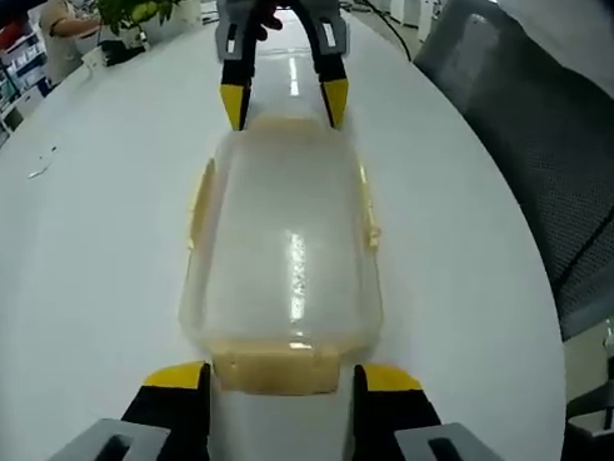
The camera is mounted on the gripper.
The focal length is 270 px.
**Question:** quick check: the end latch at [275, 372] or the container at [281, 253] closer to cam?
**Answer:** The end latch.

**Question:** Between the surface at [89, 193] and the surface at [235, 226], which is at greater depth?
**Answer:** The surface at [89, 193].

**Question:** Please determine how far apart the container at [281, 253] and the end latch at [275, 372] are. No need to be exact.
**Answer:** About 7 cm.

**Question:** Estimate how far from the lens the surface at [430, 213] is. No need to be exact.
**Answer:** About 18 cm.

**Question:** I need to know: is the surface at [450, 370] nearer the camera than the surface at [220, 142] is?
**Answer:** Yes.

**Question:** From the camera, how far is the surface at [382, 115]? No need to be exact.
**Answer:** About 25 cm.

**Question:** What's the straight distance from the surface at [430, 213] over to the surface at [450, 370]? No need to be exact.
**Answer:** About 11 cm.

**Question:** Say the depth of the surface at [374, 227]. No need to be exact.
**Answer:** About 17 cm.

